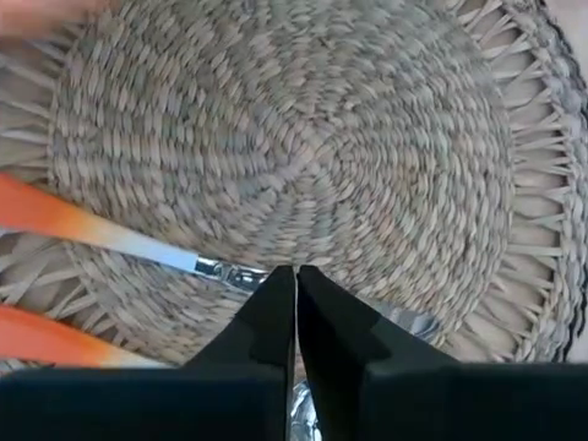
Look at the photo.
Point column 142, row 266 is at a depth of 18 centimetres.
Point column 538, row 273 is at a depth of 25 centimetres.
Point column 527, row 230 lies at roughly 25 centimetres from the camera.
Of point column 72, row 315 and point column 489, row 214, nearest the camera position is point column 72, row 315.
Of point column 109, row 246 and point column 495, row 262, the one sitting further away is point column 495, row 262.
